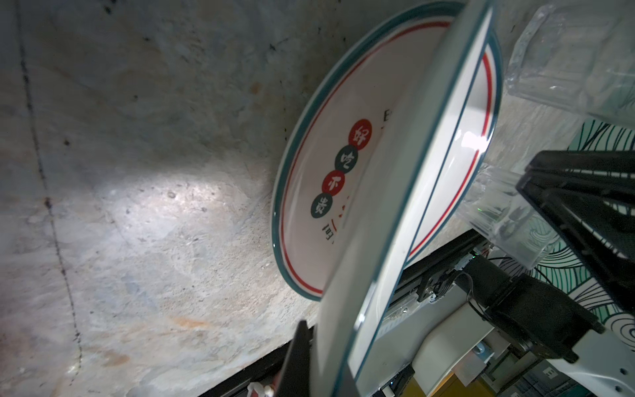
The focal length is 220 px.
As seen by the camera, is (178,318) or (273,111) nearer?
(273,111)

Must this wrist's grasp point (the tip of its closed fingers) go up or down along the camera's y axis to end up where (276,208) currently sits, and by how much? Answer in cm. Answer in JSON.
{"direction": "up", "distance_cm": 4.9}

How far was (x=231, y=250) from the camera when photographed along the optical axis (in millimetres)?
139

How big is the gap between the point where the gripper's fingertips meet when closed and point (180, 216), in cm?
8.2

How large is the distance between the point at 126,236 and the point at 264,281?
9.1 centimetres

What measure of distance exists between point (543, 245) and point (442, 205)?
9.6cm

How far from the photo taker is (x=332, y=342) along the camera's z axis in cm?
6.6

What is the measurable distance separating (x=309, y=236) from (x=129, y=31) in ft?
0.403

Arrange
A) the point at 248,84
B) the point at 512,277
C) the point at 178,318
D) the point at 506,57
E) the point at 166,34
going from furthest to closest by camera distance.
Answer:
the point at 512,277, the point at 506,57, the point at 178,318, the point at 248,84, the point at 166,34

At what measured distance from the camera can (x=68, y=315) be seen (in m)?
0.109

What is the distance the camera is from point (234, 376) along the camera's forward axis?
0.216 metres

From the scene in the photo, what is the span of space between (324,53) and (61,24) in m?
0.093

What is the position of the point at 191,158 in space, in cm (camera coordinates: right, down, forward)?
(-5.6, -2.0, 10.3)

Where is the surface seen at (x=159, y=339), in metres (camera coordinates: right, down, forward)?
(-0.100, 0.082, 0.145)

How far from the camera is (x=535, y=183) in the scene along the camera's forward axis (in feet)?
0.434

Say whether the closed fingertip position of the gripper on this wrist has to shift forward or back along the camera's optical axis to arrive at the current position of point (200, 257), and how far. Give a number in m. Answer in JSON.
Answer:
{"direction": "forward", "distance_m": 0.037}

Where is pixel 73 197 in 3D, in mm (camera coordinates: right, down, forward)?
(-95, -3, 88)

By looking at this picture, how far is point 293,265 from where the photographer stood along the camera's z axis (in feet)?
0.476

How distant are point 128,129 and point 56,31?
0.097 feet

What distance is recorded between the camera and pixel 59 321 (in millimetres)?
108

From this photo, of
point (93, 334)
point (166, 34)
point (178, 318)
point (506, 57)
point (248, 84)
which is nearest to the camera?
point (166, 34)

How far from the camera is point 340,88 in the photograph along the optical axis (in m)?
0.113

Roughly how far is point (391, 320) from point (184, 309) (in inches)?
12.40

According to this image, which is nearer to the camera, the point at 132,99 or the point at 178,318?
the point at 132,99

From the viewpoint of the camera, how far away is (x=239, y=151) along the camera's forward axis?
112 mm

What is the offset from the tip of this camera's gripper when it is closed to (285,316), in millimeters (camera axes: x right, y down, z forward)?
(-24, 47, 113)

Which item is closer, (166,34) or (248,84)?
(166,34)
